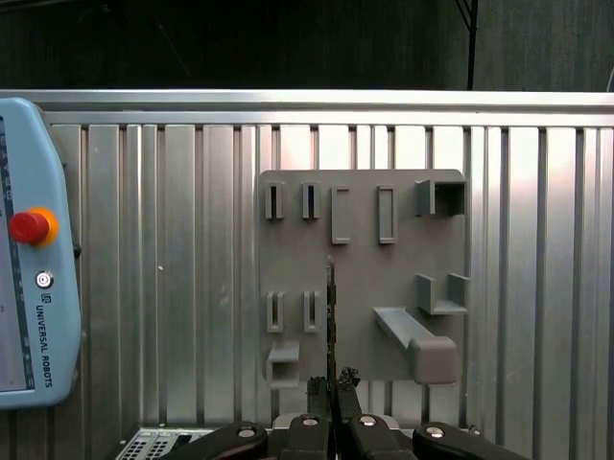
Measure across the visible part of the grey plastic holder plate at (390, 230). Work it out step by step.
Actual span ≈ 21.4 cm
Opposite edges: (361, 171), (365, 379)
Span in the image = √((365 - 361)² + (379 - 171)²) = 208 px
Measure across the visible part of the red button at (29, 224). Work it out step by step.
Actual span ≈ 2.8 cm
Opposite edges: (29, 212), (29, 243)
Span in the image = 243 - 212 = 31 px
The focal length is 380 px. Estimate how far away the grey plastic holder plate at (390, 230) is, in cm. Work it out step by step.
Depth = focal length · actual span / span in the image = 380 · 21.4 / 208 = 39.1 cm
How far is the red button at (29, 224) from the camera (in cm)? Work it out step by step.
Depth = focal length · actual span / span in the image = 380 · 2.8 / 31 = 34.3 cm
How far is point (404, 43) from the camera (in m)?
1.195
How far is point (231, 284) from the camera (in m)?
0.393
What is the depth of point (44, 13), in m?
1.201
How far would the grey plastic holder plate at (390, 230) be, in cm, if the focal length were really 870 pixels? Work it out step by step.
Depth = focal length · actual span / span in the image = 870 · 21.4 / 208 = 89.5 cm
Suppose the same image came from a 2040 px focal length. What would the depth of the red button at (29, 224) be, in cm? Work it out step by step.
Depth = focal length · actual span / span in the image = 2040 · 2.8 / 31 = 184.3 cm
